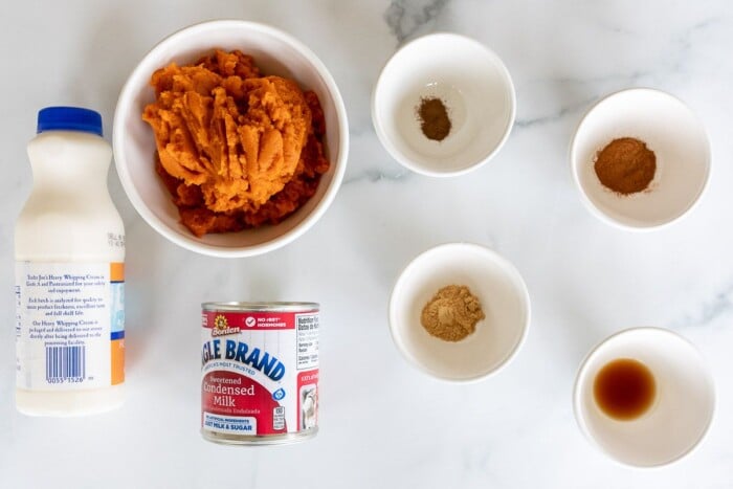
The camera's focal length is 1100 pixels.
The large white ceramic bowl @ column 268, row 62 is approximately 15.0 cm in width.
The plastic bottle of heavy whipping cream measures 6.8 cm across.
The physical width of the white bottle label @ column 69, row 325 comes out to 6.8 cm.
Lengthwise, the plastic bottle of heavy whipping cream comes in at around 19.6 cm.
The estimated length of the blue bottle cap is 4.0 cm.
